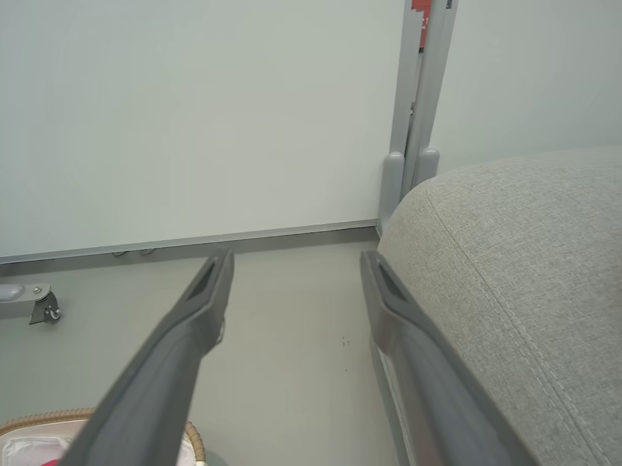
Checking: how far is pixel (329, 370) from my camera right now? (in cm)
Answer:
Approximately 53.4 cm.
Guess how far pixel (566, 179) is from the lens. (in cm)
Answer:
Roughly 30.7 cm.
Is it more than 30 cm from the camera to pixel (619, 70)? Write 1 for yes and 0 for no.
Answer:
1
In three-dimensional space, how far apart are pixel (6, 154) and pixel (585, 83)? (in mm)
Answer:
Around 1049 mm, point to point.
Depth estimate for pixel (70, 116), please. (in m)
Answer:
Somewhere near 0.503 m.
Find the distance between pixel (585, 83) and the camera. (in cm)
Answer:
Depth: 57.6 cm.
